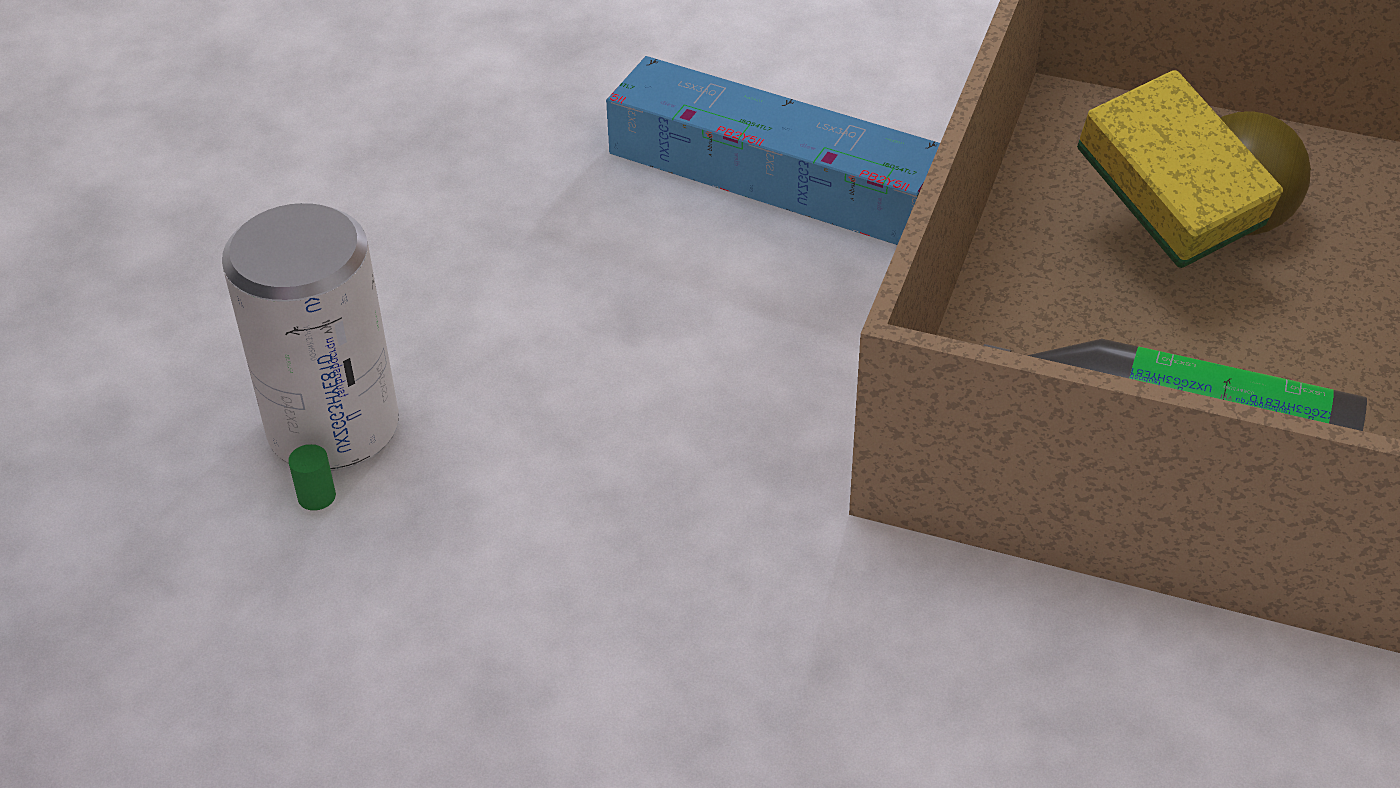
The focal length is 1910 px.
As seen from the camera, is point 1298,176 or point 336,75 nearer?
point 1298,176

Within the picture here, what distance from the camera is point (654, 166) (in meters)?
1.098

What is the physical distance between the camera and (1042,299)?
1.014m

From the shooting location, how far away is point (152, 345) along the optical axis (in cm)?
100.3

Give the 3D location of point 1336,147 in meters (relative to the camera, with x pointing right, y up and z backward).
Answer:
(0.366, 0.142, -1.100)

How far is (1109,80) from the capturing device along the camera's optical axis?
1.140 meters

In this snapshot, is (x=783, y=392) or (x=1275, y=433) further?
(x=783, y=392)

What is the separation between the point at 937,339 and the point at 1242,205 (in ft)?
0.741

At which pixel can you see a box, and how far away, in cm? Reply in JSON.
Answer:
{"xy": [769, 148], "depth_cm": 104.7}

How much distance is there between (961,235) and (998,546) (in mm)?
187

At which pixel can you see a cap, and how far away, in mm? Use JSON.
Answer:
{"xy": [312, 477], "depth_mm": 904}

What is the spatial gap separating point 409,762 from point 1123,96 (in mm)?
494

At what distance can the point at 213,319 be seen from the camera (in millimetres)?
1016

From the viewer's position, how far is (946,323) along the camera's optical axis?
1002 millimetres

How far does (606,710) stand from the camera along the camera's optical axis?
0.838 metres

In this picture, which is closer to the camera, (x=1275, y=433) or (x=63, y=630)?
(x=1275, y=433)

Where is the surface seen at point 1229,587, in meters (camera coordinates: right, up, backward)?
(0.238, -0.087, -0.861)

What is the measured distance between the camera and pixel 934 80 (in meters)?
1.155

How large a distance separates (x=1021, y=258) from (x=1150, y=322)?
8.0cm
